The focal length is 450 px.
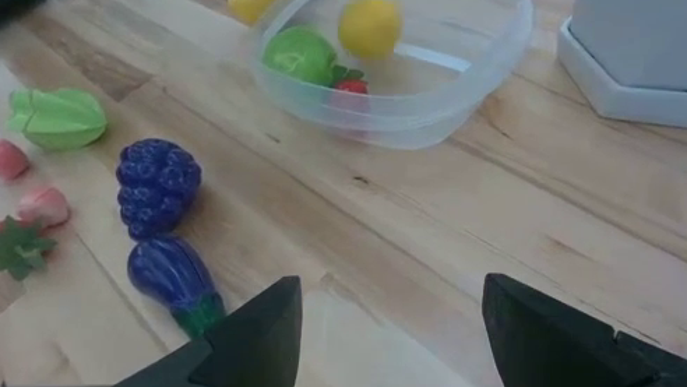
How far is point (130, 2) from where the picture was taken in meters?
0.504

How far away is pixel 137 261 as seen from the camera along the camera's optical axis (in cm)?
24.6

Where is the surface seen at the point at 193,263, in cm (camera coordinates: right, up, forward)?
(-8.0, -3.8, 24.3)

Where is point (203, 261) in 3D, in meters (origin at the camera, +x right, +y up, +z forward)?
(-0.078, -0.038, 0.252)

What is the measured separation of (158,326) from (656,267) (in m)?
0.261

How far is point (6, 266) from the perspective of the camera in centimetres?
28.3

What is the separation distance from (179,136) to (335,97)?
0.498 feet

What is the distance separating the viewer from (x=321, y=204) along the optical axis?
0.281 metres

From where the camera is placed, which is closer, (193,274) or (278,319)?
(278,319)

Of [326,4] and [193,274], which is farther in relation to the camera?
[326,4]

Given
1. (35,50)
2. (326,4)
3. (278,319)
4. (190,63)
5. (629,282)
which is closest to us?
(278,319)

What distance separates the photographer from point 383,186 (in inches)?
10.99

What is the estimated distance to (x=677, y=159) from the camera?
248 mm

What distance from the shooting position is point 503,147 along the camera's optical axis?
0.912 ft

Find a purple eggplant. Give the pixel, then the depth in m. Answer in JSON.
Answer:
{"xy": [175, 277], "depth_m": 0.235}

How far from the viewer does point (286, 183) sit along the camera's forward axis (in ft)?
0.976

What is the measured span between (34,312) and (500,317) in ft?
0.959

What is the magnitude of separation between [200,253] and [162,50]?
24.1 cm
